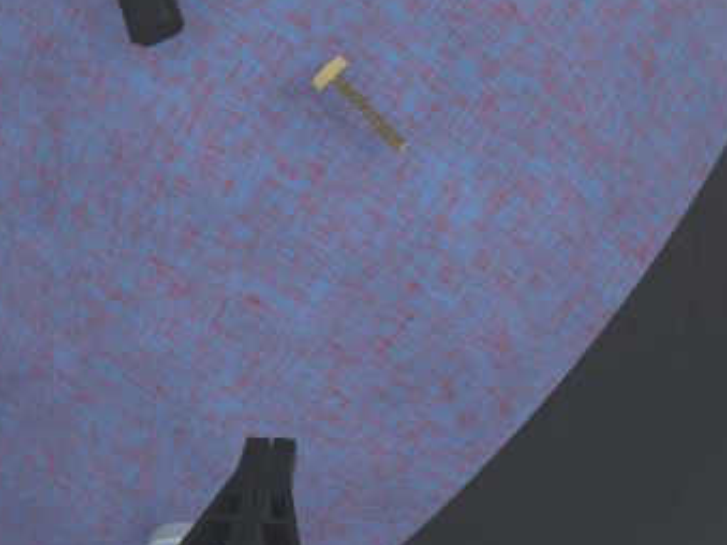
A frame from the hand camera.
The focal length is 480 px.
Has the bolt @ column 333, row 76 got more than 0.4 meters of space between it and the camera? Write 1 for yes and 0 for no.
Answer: 0
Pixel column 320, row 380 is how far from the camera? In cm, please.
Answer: About 28.1 centimeters.
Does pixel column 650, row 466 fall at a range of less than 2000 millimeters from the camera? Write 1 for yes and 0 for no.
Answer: 1
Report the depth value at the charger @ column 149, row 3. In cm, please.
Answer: About 18.5 centimeters.
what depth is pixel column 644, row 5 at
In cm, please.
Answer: About 21.4 centimeters.
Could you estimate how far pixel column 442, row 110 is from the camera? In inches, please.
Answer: About 9.2 inches.
